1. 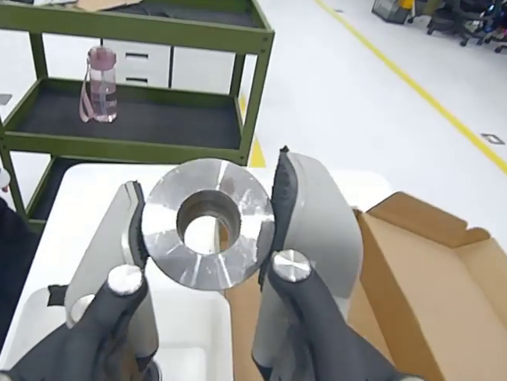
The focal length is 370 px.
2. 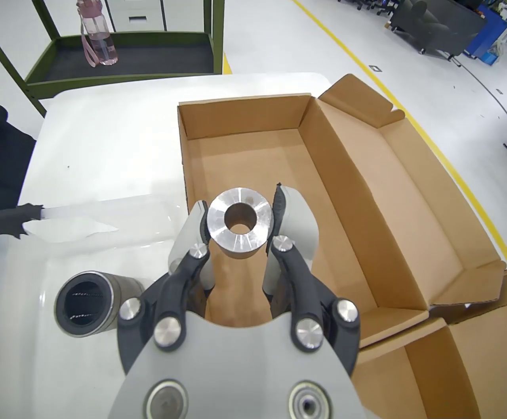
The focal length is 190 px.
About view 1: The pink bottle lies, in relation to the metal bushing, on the left side of it in the image.
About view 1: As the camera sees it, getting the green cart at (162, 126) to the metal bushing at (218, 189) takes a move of 180 millimetres to the right, 167 millimetres down and 1010 millimetres back.
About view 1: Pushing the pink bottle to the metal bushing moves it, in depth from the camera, closer
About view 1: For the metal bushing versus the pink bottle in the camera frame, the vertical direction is down.
